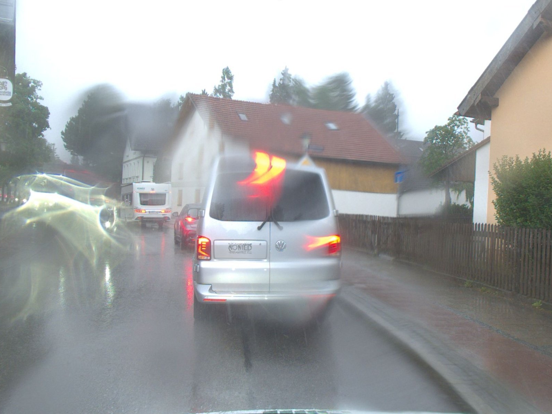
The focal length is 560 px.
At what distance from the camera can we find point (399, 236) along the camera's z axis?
1372cm

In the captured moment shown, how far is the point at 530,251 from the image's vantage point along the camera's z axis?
853cm

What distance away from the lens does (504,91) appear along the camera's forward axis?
46.5ft

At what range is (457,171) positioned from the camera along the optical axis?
28323 mm

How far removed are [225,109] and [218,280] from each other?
121ft

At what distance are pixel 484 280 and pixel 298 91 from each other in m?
13.0

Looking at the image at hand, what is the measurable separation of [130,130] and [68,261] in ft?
156

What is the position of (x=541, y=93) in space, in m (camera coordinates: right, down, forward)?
(6.25, -2.54, 13.08)

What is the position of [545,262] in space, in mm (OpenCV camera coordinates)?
(3980, 779, 8202)

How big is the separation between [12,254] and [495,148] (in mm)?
13390

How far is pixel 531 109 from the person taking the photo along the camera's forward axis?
13378 millimetres

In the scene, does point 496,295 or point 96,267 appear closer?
point 496,295

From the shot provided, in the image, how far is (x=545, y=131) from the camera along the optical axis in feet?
42.6

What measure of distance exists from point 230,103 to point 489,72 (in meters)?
31.6

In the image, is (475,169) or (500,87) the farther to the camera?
(475,169)

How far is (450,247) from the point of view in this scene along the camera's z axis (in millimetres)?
11169

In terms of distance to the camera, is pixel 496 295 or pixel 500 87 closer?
pixel 496 295

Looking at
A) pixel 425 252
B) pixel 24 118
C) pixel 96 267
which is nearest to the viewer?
pixel 425 252

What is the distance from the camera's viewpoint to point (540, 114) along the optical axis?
1316 centimetres

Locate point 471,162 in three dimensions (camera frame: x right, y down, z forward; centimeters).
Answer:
(978, -213, 2786)

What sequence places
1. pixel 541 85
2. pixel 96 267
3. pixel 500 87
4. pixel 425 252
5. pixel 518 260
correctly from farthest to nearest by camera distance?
1. pixel 96 267
2. pixel 500 87
3. pixel 541 85
4. pixel 425 252
5. pixel 518 260

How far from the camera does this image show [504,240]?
30.1 feet

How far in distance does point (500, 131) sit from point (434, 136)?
1971 centimetres
